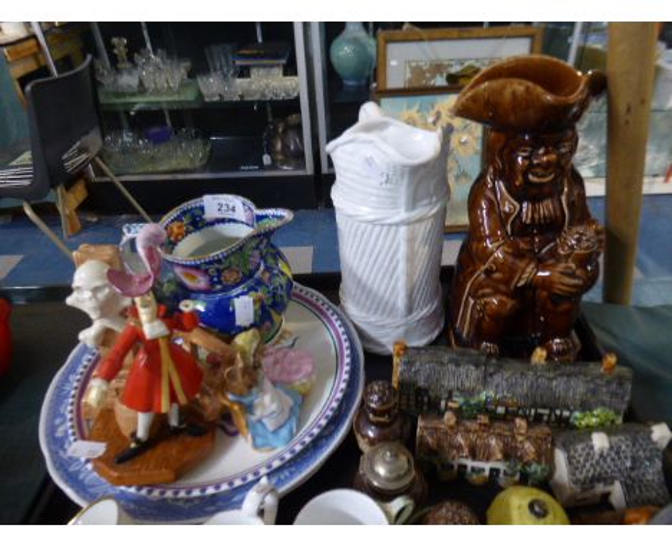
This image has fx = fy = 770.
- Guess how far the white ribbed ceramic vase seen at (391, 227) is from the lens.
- 75.1 cm
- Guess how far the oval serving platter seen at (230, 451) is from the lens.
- 71.0 cm
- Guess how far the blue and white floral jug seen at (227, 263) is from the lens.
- 72.3 cm
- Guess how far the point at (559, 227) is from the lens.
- 73.5 cm
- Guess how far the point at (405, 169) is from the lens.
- 70.9 cm
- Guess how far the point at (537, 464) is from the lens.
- 66.9 cm
